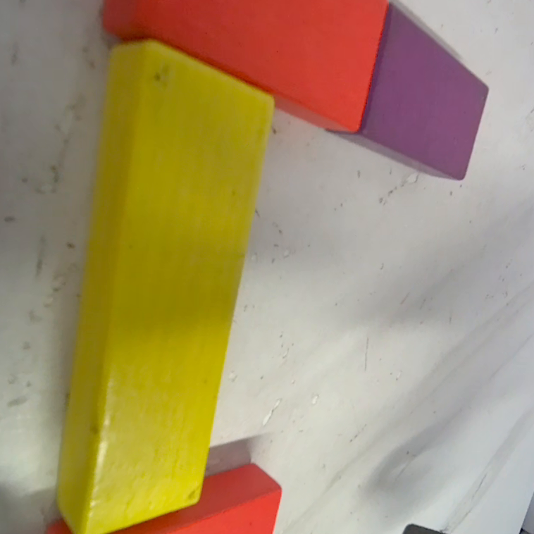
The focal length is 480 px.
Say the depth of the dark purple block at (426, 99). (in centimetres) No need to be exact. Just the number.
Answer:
13
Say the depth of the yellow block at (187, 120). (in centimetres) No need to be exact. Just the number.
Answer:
8
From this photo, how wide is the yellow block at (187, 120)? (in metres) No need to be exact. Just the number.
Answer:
0.03
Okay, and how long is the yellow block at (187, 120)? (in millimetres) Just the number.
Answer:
89
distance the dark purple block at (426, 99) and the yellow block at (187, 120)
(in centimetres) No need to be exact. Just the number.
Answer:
8
